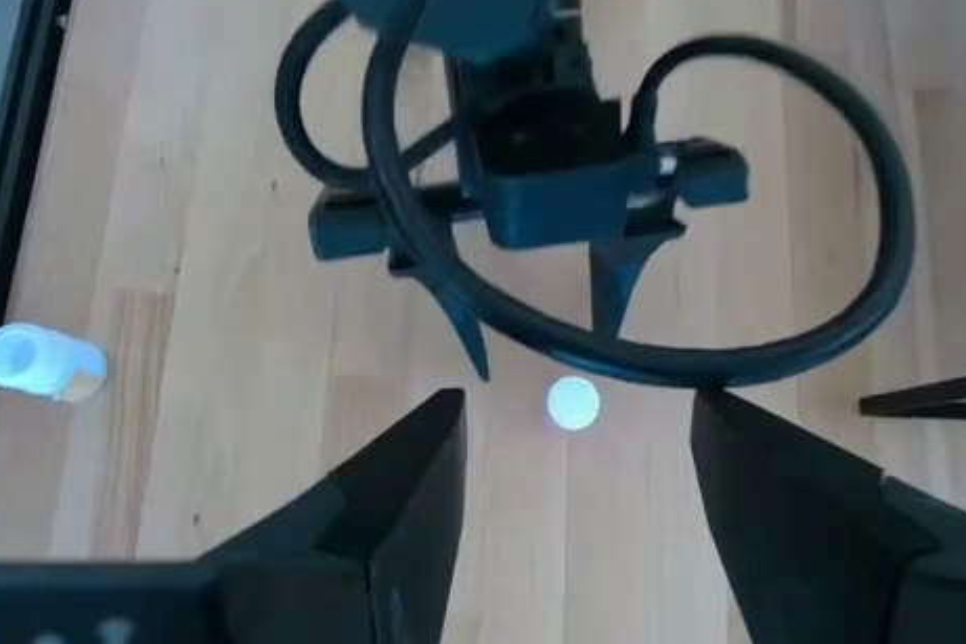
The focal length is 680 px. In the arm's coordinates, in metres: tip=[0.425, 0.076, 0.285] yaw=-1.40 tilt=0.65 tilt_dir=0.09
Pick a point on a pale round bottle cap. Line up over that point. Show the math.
Pale round bottle cap: at (573, 397)
Going straight down, the gripper lands at: (498, 486)
Offset right in the picture ~ 0.036 m
Offset up in the picture ~ 0.042 m
Picture right, in the arm's axes = (cos(yaw), sin(yaw)) = (cos(-1.40), sin(-1.40)) = (0.170, -0.985)
Picture up, in the arm's axes = (-sin(yaw), cos(yaw)) = (0.985, 0.170)
Move = offset right * picture right + offset up * picture up = 0.036 * (0.170, -0.985) + 0.042 * (0.985, 0.170) = (0.047, -0.028) m
New position = tip + move = (0.425, 0.076) + (0.047, -0.028) = (0.472, 0.048) m
Distance to move = sqrt(0.047**2 + (-0.028)**2) = 0.055 m
Lined up already (within 0.02 m)? 0.055 >= 0.02, so no
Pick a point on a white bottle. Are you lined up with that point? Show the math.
White bottle: at (40, 361)
Going straight down, the gripper lands at: (498, 486)
Offset right in the picture ~ -0.230 m
Offset up in the picture ~ 0.055 m
Picture right, in the arm's axes = (cos(yaw), sin(yaw)) = (cos(-1.40), sin(-1.40)) = (0.170, -0.985)
Picture up, in the arm's axes = (-sin(yaw), cos(yaw)) = (0.985, 0.170)
Move = offset right * picture right + offset up * picture up = -0.230 * (0.170, -0.985) + 0.055 * (0.985, 0.170) = (0.015, 0.236) m
New position = tip + move = (0.425, 0.076) + (0.015, 0.236) = (0.440, 0.312) m
Distance to move = sqrt(0.015**2 + 0.236**2) = 0.236 m
Lined up (within 0.02 m)? 0.236 >= 0.02, so no
